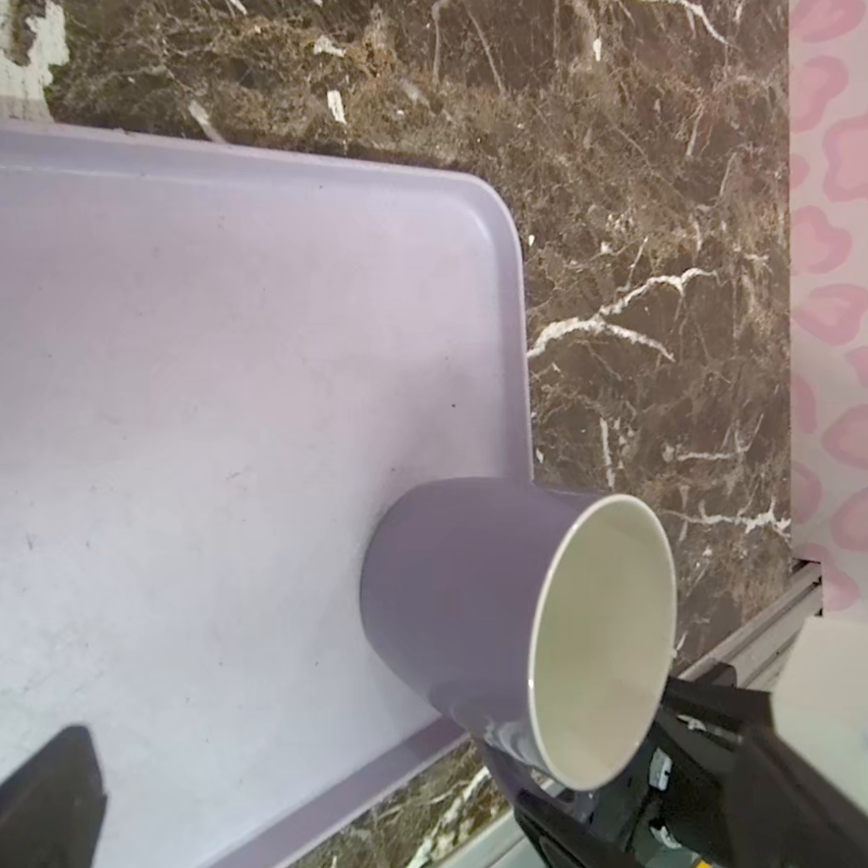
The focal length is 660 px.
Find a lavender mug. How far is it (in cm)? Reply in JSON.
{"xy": [449, 606], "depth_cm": 21.6}
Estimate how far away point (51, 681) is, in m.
0.183
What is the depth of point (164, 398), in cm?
20.3
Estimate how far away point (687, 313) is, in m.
0.439
